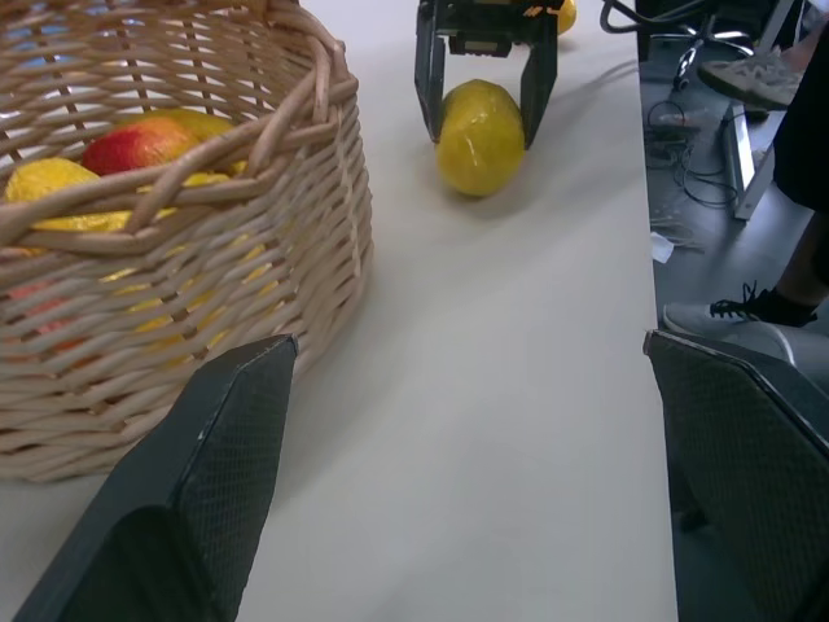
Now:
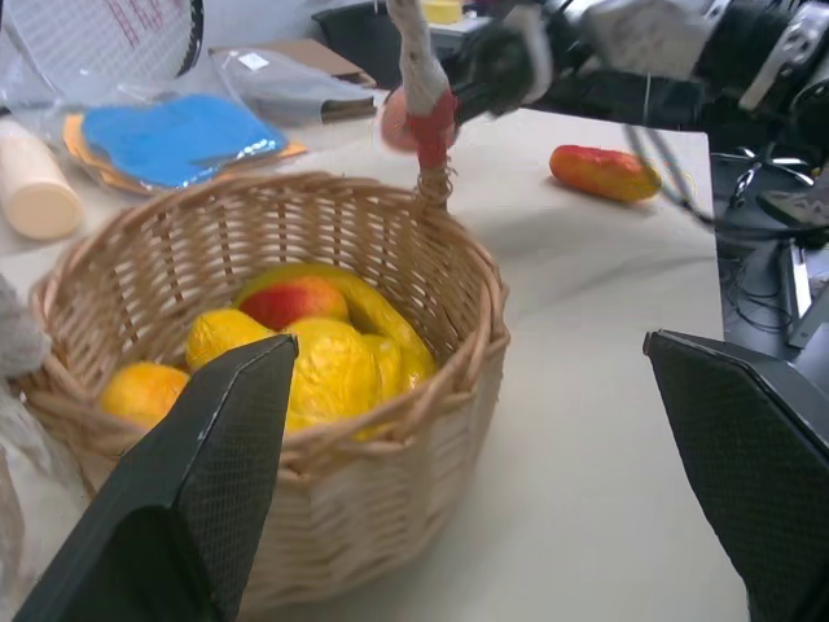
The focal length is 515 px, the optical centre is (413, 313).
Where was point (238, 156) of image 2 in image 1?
hidden
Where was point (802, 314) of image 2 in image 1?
[746, 186]
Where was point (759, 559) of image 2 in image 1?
on the gripper
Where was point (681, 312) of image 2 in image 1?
[598, 138]
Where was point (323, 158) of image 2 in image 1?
hidden
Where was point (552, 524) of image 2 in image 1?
[449, 344]
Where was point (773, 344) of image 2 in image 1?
[721, 219]
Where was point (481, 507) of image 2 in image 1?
[369, 337]
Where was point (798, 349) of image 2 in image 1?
[744, 221]
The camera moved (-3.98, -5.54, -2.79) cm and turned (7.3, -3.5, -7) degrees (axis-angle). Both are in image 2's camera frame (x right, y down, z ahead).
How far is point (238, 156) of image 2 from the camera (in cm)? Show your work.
Match in image 1: hidden, so can't triangulate
Depth by eye ~ 50.6 cm
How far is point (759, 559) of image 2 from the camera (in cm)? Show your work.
Match in image 1: it moves with the camera, so can't triangulate
Depth by eye ~ 6.9 cm
